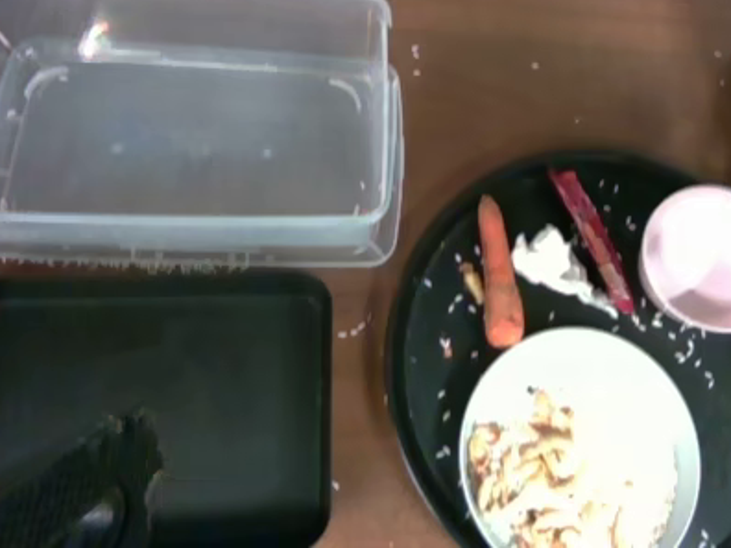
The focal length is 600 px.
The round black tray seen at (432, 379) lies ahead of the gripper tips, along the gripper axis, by twenty-nine centimetres.
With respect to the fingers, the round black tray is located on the left.
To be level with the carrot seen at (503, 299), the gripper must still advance thirty-two centimetres.
